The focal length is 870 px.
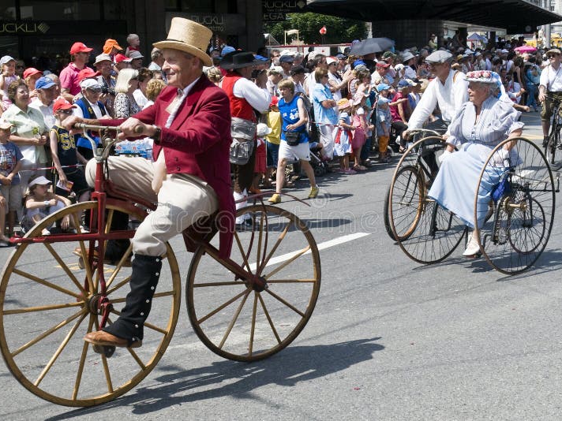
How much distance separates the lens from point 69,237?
4.48 meters

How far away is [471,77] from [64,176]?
4.79m

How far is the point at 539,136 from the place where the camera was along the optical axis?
1841cm

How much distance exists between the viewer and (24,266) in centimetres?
818

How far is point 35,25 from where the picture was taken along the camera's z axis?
20.3 metres

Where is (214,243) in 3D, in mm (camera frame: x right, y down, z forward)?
(-703, 345, 9195)

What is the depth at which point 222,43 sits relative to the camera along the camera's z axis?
76.3 ft

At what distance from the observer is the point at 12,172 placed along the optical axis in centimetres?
964

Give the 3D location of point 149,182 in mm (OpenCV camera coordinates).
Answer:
(-743, -158, 4929)

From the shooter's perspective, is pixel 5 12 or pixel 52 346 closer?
pixel 52 346

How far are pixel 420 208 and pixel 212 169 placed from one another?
3716 mm

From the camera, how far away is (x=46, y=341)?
5826mm

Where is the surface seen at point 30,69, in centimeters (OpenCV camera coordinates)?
(-343, -193, 1191)

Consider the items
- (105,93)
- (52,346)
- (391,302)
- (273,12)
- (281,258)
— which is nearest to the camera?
(52,346)

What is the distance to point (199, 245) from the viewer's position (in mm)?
5088

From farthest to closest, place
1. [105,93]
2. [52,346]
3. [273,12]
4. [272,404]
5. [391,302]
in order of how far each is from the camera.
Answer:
[273,12]
[105,93]
[391,302]
[52,346]
[272,404]

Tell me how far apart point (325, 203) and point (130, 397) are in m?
6.97

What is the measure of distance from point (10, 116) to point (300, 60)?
8.64 metres

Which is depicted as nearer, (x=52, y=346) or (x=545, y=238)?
(x=52, y=346)

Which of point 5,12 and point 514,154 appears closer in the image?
point 514,154

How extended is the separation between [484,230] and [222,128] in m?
4.68

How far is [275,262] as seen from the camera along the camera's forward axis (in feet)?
26.9

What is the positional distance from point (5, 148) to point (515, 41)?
40324 mm
